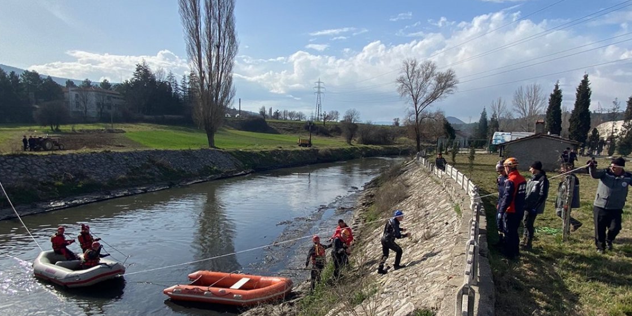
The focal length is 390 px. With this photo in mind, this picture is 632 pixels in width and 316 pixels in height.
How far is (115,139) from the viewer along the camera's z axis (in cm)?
4244

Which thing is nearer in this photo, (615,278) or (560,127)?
(615,278)

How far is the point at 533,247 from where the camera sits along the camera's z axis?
8125mm

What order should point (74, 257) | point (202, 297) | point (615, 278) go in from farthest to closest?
1. point (74, 257)
2. point (202, 297)
3. point (615, 278)

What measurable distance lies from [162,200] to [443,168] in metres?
18.2

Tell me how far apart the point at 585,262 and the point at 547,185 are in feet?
5.42

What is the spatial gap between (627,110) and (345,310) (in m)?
80.2

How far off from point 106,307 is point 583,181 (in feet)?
68.1

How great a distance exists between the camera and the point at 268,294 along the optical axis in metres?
10.7

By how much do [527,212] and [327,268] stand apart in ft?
18.7

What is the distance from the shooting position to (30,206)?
858 inches

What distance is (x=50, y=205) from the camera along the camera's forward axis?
22456mm

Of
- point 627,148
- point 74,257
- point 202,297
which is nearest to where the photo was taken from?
point 202,297

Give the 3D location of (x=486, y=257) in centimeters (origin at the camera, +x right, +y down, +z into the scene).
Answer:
(308, 179, 692)

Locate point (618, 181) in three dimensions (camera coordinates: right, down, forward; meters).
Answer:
(5.67, 0.45, 7.09)

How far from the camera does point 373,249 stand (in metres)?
12.6

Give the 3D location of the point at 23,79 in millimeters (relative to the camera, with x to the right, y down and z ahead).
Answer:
(-50803, -13702, 68362)

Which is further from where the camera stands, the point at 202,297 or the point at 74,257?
the point at 74,257

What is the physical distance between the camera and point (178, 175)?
3391 centimetres

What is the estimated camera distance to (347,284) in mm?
9570

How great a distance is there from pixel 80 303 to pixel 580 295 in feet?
40.3

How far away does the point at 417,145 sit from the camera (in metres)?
46.0

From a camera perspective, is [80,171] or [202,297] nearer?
[202,297]
